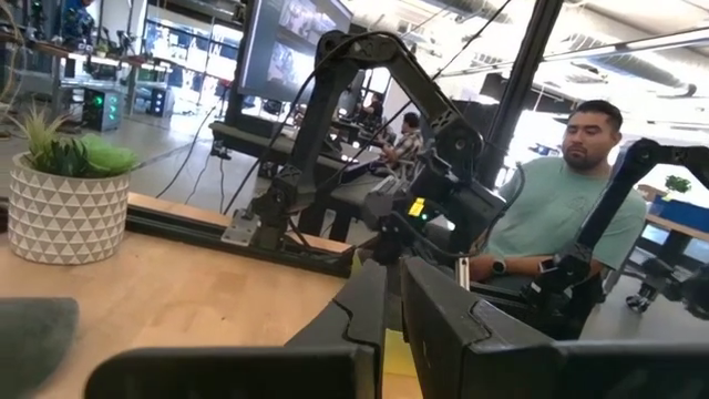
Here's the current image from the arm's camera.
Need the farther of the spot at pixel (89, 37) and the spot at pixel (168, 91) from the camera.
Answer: The spot at pixel (168, 91).
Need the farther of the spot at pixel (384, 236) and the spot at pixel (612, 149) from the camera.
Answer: The spot at pixel (612, 149).
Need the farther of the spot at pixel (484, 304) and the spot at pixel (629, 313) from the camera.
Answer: The spot at pixel (629, 313).
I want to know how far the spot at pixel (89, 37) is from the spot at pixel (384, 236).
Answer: 4.952 m.
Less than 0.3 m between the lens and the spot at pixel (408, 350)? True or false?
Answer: False.
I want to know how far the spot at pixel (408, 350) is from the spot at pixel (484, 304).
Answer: 0.425 m.
